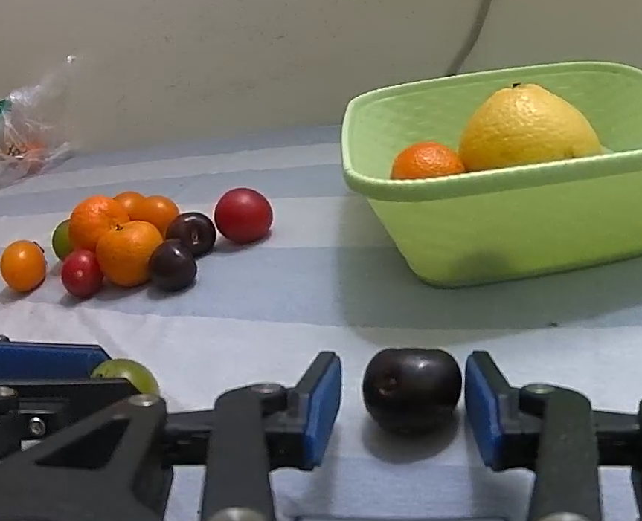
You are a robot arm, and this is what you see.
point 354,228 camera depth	284 mm
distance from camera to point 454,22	428 mm
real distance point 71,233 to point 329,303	164 mm
